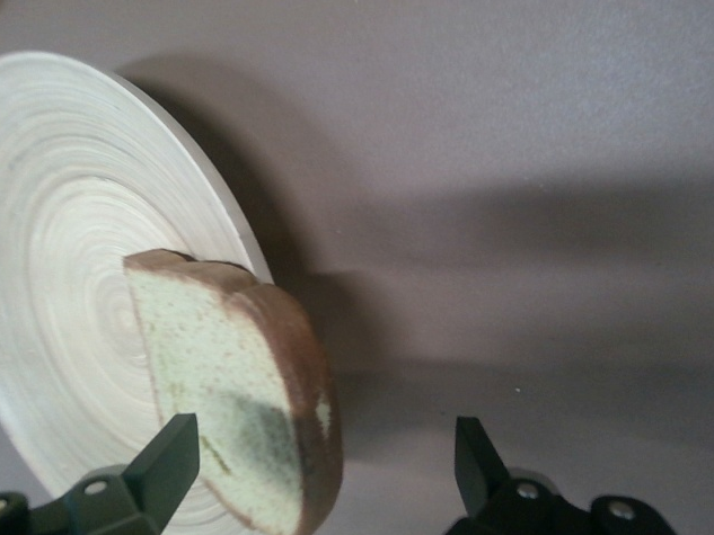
Prompt: For this image, determine the depth of pixel (199, 178).
A: 7.2 in
B: 4.6 in
Response: A

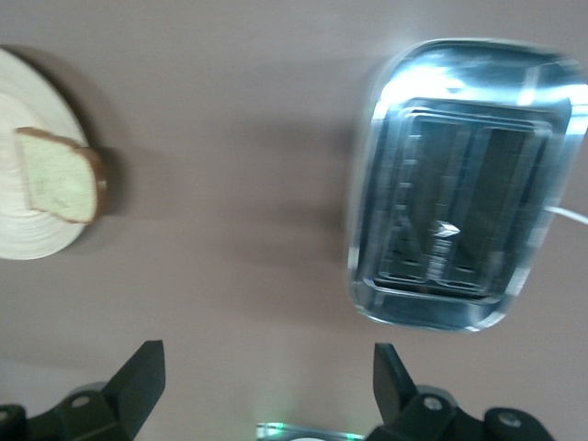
Prompt: For this image, determine the depth of pixel (40, 142).
A: 28.6 in
B: 18.1 in
Response: B

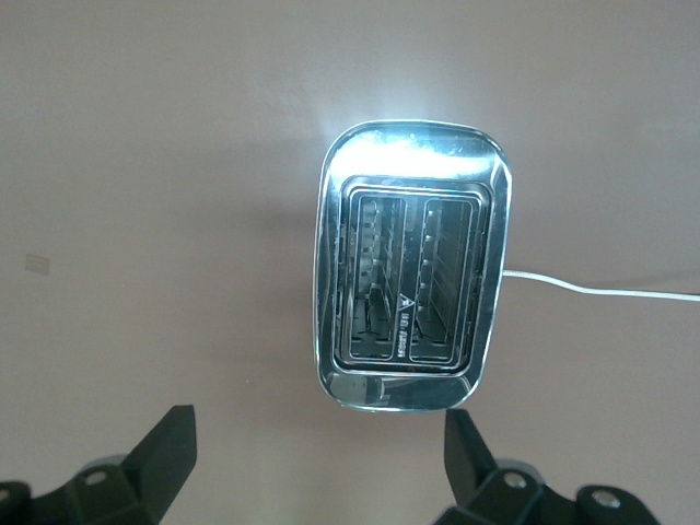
Prompt: For this image, determine the depth of pixel (73, 443).
A: 41.5 in
B: 23.4 in
C: 13.2 in
Response: B

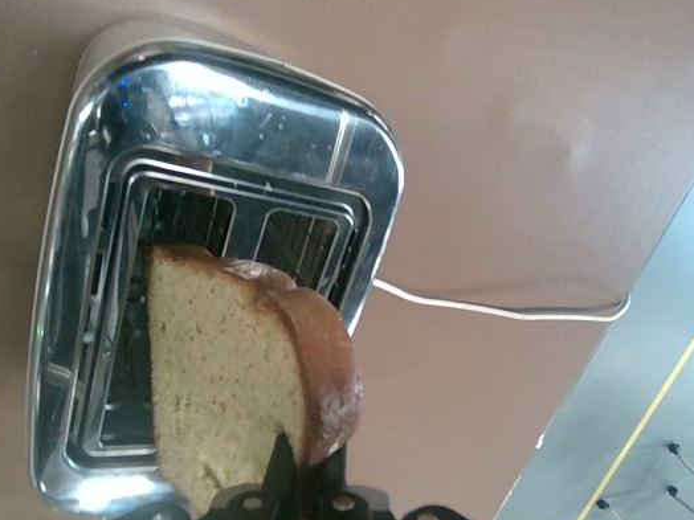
Prompt: For this image, determine the depth of pixel (223, 397).
A: 11.2 in
B: 17.2 in
C: 7.3 in
Response: C

